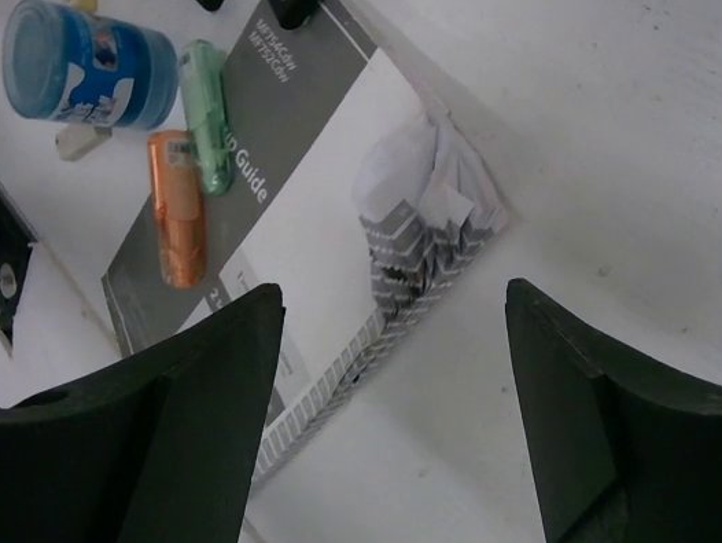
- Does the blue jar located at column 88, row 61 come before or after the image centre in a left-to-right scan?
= before
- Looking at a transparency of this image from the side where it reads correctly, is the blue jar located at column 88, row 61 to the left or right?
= left
